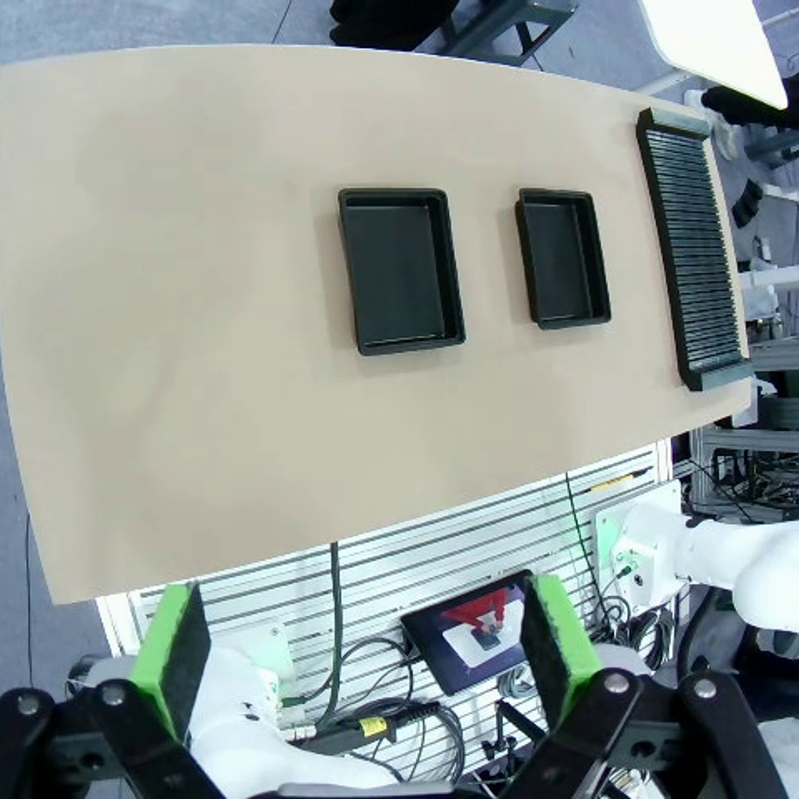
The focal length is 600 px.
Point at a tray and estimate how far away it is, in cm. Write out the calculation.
Pixel: (395, 228)
Edge pixels: (390, 190), (412, 350)
Size in the image = √((412 - 390)² + (350 - 190)²) = 162 px
Actual size ≈ 19.0 cm
Distance from the camera = focal length × actual size / size in the image = 600 × 19.0 / 162 = 70.4 cm
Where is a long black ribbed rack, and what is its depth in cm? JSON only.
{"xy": [669, 137], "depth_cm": 87.8}
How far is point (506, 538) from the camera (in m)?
0.93
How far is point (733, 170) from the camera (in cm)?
249.6
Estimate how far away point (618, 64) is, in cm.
210.1
